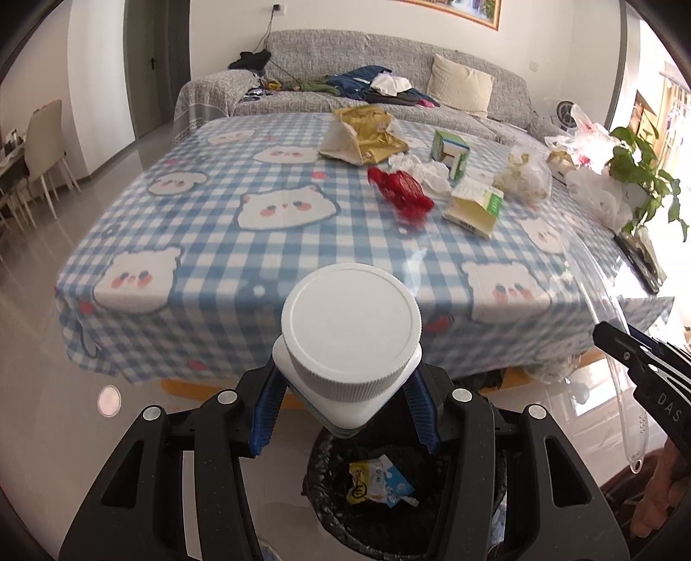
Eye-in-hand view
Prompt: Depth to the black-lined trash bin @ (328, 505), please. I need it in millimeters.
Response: Around 231mm.

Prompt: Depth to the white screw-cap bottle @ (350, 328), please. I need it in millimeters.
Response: Around 65mm.

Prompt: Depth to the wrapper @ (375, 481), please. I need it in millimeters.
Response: Around 404mm.

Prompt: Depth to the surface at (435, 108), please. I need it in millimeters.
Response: Around 1148mm.

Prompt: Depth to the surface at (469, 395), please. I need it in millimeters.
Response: Around 71mm.

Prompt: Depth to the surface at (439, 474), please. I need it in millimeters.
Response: Around 392mm.

